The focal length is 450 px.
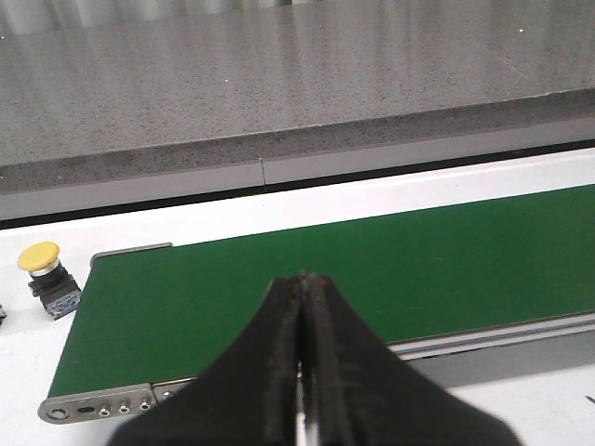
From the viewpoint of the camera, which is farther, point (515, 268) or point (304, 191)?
point (304, 191)

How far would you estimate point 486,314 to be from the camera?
0.35 m

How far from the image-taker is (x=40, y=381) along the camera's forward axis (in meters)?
0.42

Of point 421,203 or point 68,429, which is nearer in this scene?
point 68,429

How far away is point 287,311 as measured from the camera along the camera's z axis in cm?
9.7

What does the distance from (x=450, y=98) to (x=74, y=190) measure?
0.51m

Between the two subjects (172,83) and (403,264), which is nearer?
(403,264)

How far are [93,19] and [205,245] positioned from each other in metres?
0.84

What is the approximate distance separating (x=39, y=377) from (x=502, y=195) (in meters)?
0.55

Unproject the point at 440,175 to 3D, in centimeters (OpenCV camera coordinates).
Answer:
(19.6, -3.8, 63.3)

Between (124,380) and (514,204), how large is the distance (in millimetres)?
386

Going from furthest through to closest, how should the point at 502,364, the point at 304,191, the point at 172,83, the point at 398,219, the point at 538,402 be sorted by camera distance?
the point at 172,83 > the point at 304,191 > the point at 398,219 > the point at 502,364 > the point at 538,402

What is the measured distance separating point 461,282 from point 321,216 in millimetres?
230

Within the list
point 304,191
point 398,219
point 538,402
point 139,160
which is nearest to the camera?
point 538,402

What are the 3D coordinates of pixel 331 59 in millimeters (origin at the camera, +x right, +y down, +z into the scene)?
(55, -235, 755)

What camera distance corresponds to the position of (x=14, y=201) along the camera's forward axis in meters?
0.60

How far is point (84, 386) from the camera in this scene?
13.14 inches

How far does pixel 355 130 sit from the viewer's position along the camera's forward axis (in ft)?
1.93

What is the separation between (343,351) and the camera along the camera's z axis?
7.9 centimetres

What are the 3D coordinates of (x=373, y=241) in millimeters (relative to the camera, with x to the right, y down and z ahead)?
(71, 37, 434)

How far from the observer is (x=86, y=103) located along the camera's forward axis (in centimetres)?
68.6

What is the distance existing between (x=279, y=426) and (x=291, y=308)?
38mm

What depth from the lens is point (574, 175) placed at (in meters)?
0.61
